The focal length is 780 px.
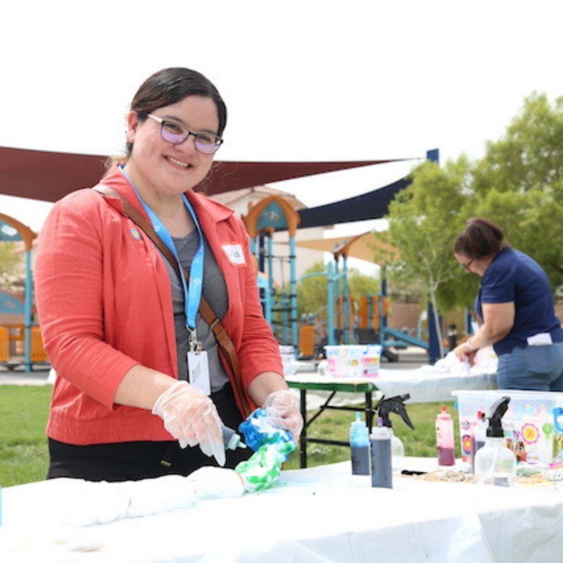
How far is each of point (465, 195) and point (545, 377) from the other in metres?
17.6

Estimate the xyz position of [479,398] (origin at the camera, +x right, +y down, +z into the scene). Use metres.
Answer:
(0.59, 0.35, 2.34)

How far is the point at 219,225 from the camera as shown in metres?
2.03

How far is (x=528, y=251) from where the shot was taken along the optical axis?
63.7ft

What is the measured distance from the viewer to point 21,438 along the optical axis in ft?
22.7

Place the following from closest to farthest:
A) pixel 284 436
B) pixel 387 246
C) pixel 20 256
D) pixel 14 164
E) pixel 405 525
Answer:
pixel 405 525 < pixel 284 436 < pixel 14 164 < pixel 387 246 < pixel 20 256

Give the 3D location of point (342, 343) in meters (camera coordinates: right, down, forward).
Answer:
(1.47, 1.50, 18.83)

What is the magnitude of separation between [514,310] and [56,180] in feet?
47.4

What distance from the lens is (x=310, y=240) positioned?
26531 mm

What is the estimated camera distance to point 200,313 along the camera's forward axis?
72.3 inches

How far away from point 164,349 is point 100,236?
0.28 meters

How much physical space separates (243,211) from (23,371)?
1732 centimetres

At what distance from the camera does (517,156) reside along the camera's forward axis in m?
20.7

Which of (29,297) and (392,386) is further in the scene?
(29,297)

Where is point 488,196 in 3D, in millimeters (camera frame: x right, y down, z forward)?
(5191, -2141, 19688)

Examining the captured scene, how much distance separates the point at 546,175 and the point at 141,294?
66.7ft

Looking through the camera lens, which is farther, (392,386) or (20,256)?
(20,256)

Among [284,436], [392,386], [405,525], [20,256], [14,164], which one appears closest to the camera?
[405,525]

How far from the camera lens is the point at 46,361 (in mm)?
17484

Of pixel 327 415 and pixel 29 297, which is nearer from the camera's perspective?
pixel 327 415

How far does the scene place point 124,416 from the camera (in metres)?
1.69

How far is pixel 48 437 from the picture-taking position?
1.79m

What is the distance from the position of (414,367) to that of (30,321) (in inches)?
326
